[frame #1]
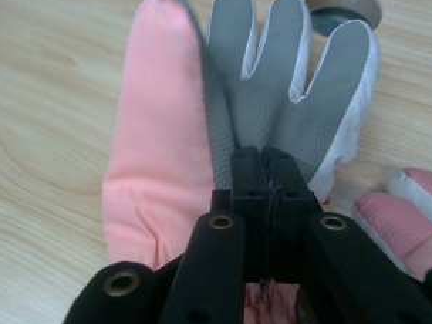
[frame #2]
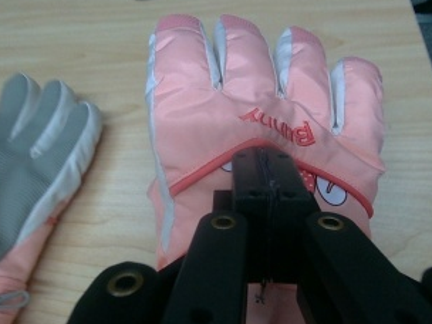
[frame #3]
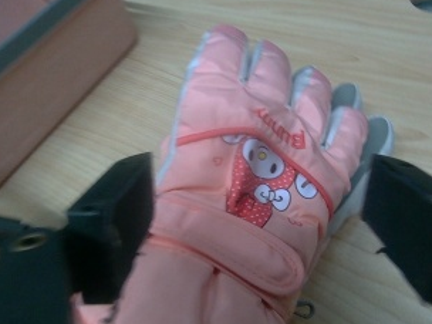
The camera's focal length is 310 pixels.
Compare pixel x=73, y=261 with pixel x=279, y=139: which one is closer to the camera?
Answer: Pixel x=73, y=261.
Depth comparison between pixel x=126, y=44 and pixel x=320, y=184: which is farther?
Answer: Pixel x=126, y=44.
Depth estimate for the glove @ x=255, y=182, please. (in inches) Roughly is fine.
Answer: 6in.
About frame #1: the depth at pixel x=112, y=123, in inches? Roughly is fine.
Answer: 7in.
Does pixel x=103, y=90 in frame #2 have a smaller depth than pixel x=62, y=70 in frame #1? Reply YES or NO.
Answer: NO.
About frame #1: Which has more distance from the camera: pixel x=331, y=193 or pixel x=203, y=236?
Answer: Pixel x=331, y=193.
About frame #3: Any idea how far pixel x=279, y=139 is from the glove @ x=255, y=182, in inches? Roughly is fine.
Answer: 1in.
